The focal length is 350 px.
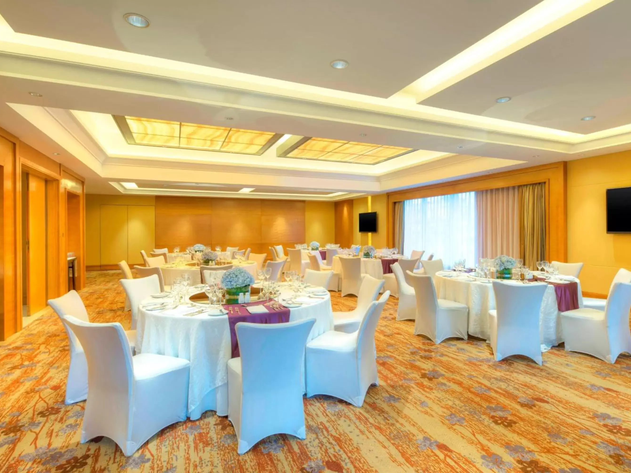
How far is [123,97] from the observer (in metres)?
3.68

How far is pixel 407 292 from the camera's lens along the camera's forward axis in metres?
5.51

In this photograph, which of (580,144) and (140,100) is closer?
(140,100)

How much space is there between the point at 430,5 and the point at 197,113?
2788 millimetres

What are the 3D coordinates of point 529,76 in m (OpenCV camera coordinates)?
(2.14, -1.61, 3.46)

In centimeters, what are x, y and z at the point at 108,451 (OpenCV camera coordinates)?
(-140, 146, 246)

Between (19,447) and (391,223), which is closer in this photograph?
(19,447)

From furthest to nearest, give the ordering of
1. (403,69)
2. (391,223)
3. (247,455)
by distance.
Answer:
(391,223) > (403,69) > (247,455)

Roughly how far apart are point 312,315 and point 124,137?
6018 millimetres

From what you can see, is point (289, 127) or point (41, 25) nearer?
point (41, 25)

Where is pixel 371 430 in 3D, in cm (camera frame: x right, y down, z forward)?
(42, 145, 263)

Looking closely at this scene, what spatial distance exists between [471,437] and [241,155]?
7983 mm

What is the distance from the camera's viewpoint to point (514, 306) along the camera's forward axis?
375cm

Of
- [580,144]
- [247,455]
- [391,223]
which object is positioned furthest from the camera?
[391,223]

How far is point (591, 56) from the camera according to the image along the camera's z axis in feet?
9.97

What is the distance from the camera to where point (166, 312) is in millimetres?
3033

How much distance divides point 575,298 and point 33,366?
20.8ft

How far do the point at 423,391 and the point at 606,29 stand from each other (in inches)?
131

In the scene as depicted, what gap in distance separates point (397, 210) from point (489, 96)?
8.12 meters

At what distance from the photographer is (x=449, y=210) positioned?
10.2 meters

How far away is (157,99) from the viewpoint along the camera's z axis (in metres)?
3.75

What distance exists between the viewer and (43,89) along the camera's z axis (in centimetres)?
349

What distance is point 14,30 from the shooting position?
9.50ft
